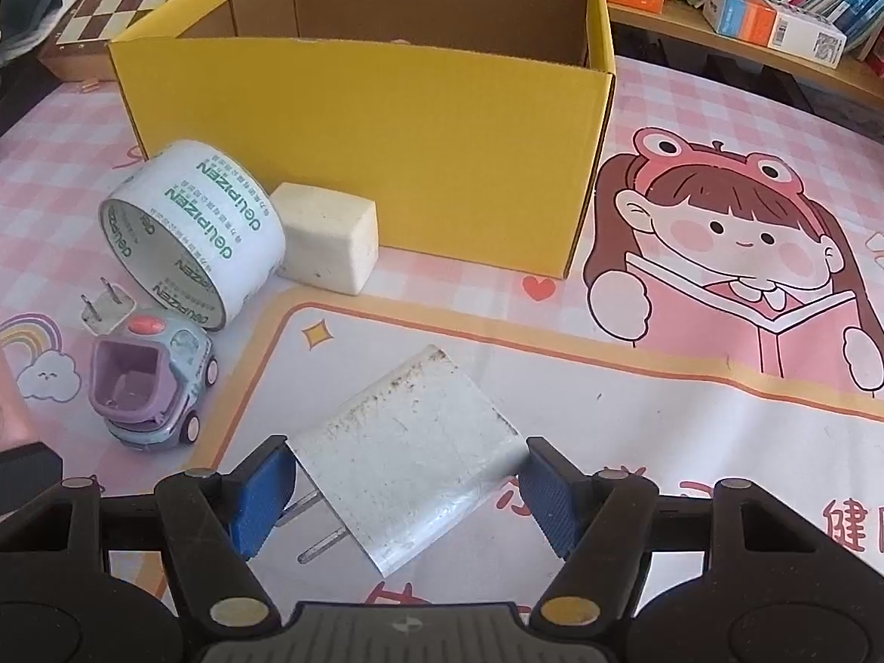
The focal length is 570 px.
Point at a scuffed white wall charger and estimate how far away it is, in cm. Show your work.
Location: (415, 453)
Endpoints: (341, 408), (439, 536)
Apparent span = sqrt((439 - 341)^2 + (536 - 408)^2) = 161 px
Physical span ≈ 3.9 cm
Depth = focal length * physical span / apparent span = 570 * 3.9 / 161 = 13.8 cm
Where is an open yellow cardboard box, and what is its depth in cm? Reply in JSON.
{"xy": [378, 136], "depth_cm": 24.2}
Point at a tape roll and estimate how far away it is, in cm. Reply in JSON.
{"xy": [193, 242], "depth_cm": 20.9}
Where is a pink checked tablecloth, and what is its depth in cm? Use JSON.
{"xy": [687, 129], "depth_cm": 37.8}
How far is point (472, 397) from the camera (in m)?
0.136
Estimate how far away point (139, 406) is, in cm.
20.6
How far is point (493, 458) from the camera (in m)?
0.128
